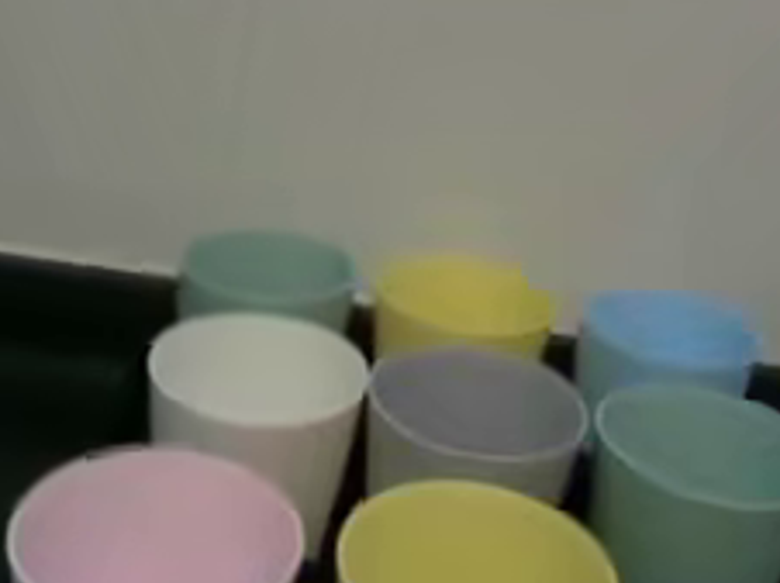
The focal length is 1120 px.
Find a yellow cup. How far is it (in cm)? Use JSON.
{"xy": [474, 570], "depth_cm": 33.4}
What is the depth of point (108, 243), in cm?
54.3
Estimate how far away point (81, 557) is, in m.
0.32
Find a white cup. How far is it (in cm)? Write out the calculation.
Position in the image: (260, 377)
Endpoints: (152, 390), (346, 451)
Span in pixels = √((346 − 152)² + (451 − 390)²) = 203 px
Physical span ≈ 7.3 cm
Depth = focal length × physical span ÷ span in pixels = 1120 × 7.3 ÷ 203 = 40.3 cm
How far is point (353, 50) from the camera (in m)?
0.49
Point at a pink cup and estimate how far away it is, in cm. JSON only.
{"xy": [153, 539], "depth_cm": 32.7}
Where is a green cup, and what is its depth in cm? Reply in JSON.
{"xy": [705, 463], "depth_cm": 41.8}
